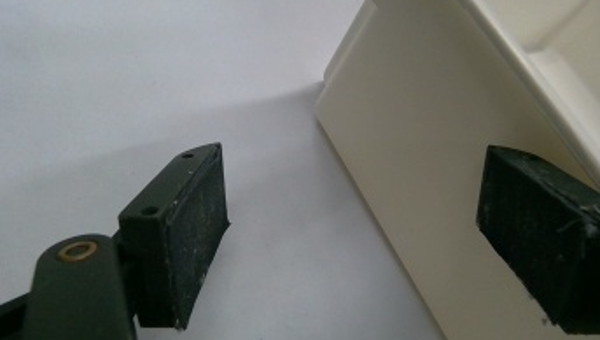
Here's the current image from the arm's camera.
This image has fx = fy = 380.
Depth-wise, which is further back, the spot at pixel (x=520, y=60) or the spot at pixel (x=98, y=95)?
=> The spot at pixel (x=98, y=95)
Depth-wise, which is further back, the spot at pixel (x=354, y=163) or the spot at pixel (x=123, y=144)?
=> The spot at pixel (x=354, y=163)
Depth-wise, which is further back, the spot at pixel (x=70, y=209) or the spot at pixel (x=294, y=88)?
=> The spot at pixel (x=294, y=88)
